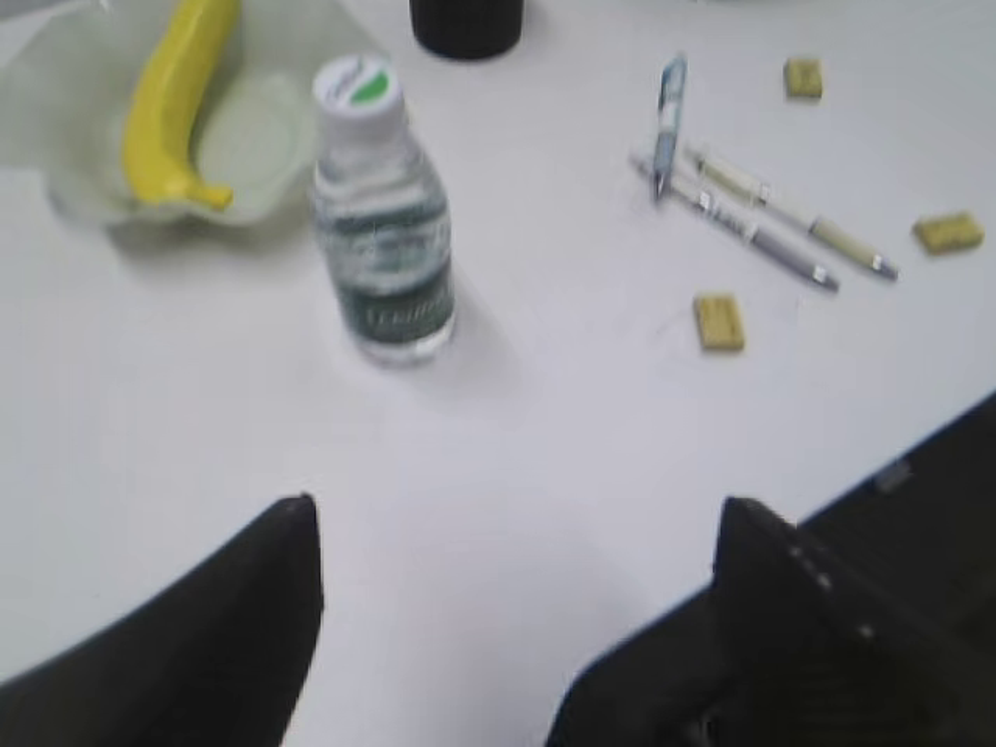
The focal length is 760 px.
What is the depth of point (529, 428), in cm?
38.4
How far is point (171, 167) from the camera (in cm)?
42.1
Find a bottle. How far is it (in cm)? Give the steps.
Pixel: (382, 234)
Edges: (315, 219), (447, 200)
Size in pixels = sqrt((447 - 315)^2 + (219 - 200)^2) = 133 px
Physical size ≈ 5.4 cm
Distance from the camera = focal length * physical size / size in pixels = 760 * 5.4 / 133 = 30.9 cm
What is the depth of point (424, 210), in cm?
30.7
